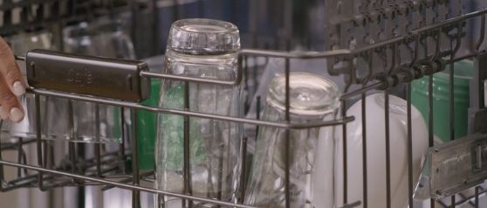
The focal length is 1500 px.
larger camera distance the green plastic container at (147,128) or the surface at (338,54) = the green plastic container at (147,128)
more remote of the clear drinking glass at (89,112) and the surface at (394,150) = the clear drinking glass at (89,112)
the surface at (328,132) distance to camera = 113 centimeters
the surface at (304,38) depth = 177 centimeters
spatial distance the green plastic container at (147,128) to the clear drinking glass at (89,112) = 9 centimeters
